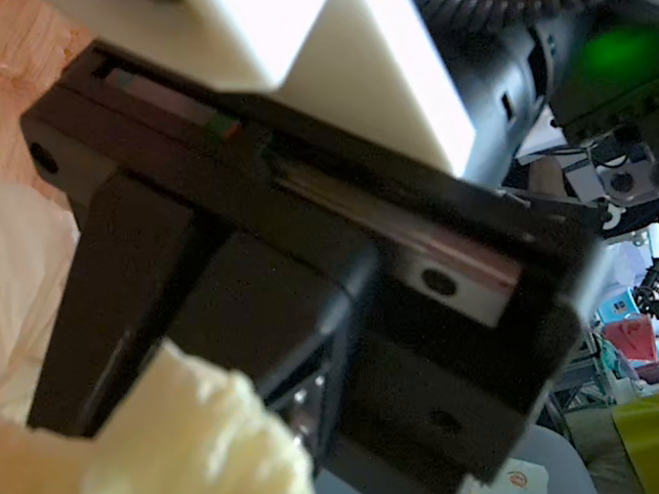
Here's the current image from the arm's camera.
Input: Camera distance of the spot at pixel (488,273) in millimeters?
Output: 136
Input: distance camera the spot at pixel (245,202)
Give it in millimeters.
Output: 131
Input: Compute the depth of the spot at pixel (194,260) in camera coordinates. Give it in millimeters.
Output: 130
Input: From where the camera is, is the spot at pixel (433,394) the more distant one compared to the spot at pixel (67,302)? Reply YES or NO.
Output: YES
Input: camera to the spot at pixel (150,259) distance pls
Give it in millimeters.
Output: 125
Input: What's the range from the camera to the spot at pixel (360,363) in millimeters?
Output: 150
